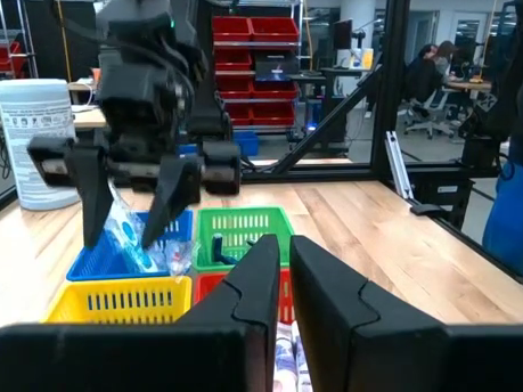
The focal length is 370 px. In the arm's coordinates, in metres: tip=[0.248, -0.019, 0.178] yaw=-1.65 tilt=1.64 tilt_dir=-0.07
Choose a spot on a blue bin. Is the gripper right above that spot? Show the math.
Blue bin: pixel (95, 264)
Spot straight below the gripper: below the picture
Offset right in the picture ≈ -0.172 m
Offset up in the picture ≈ 0.242 m
Picture right, in the arm's axes = (cos(yaw), sin(yaw)) = (cos(-1.65), sin(-1.65)) = (-0.079, -0.997)
Picture up, in the arm's axes = (-sin(yaw), cos(yaw)) = (0.997, -0.079)
Move = offset right × picture right + offset up × picture up = -0.172 × (-0.079, -0.997) + 0.242 × (0.997, -0.079) = (0.255, 0.152) m
Goal = tip + move = (0.248, -0.019) + (0.255, 0.152) = (0.503, 0.133) m
Distance to move = √(0.255² + 0.152²) = 0.297 m
Lined up (within 0.02 m)? 0.297 ≥ 0.02, so no
